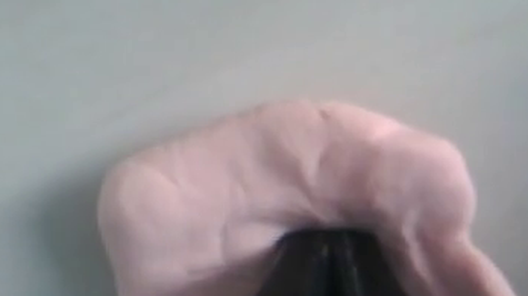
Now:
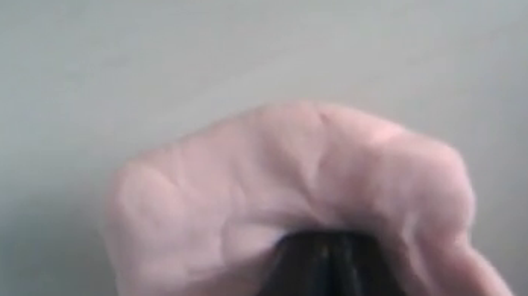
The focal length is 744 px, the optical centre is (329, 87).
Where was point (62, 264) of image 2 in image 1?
[33, 273]
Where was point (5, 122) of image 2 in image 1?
out of view
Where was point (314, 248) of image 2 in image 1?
on the gripper
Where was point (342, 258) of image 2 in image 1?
on the gripper
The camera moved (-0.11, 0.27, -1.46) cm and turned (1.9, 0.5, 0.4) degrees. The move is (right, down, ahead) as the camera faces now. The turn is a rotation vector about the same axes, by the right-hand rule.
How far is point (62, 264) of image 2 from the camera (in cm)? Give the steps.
Match in image 1: (33, 273)
Lens distortion: small
Without the rotation = (33, 273) rotated by (-1.9, -0.5, -0.4) degrees = (24, 302)
Shift in x = 24 - 62 = -38 px
Pixels from centre = 24 - 329 = -305 px
Depth = (focal length · move right - pixels from centre · move ahead) / shift = (744 · (-0.11) - (-305) · (-1.46)) / (-38) = (-81.84 - 445.3) / (-38) = -527.14 / (-38) = 13.9 cm
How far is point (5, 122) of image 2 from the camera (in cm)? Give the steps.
Match in image 1: out of view, so can't triangulate
Estimated depth ≈ 13.5 cm
